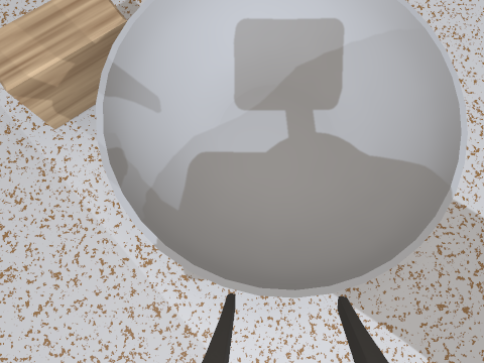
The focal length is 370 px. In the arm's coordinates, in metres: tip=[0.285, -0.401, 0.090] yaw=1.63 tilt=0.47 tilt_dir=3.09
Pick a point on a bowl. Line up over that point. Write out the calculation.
Bowl: at (281, 137)
Going straight down, the gripper lands at: (269, 291)
Gap right in the image ≈ 0.005 m
Gap up in the image ≈ 0.085 m
Image right, in the arm's axes = (cos(yaw), sin(yaw)) = (cos(1.63), sin(1.63)) = (-0.059, 0.998)
Image up, in the arm's axes = (-sin(yaw), cos(yaw)) = (-0.998, -0.059)
Move = gap right × image right + gap up × image up = 0.005 × (-0.059, 0.998) + 0.085 × (-0.998, -0.059) = (-0.085, 0.000) m
Goal = tip + move = (0.285, -0.401) + (-0.085, 0.000) = (0.200, -0.401) m
Distance to move = √((-0.085)² + 0.000²) = 0.085 m
Lined up already (within 0.02 m)? 0.085 ≥ 0.02, so no
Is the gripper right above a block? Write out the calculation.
Block: at (54, 55)
Going straight down, the gripper lands at: (269, 291)
Gap right in the image ≈ -0.104 m
Gap up in the image ≈ 0.102 m
Image right, in the arm's axes = (cos(yaw), sin(yaw)) = (cos(1.63), sin(1.63)) = (-0.059, 0.998)
Image up, in the arm's axes = (-sin(yaw), cos(yaw)) = (-0.998, -0.059)
Move = gap right × image right + gap up × image up = -0.104 × (-0.059, 0.998) + 0.102 × (-0.998, -0.059) = (-0.096, -0.110) m
Goal = tip + move = (0.285, -0.401) + (-0.096, -0.110) = (0.189, -0.511) m
Distance to move = √((-0.096)² + (-0.110)²) = 0.146 m
Lined up (within 0.02 m)? 0.146 ≥ 0.02, so no
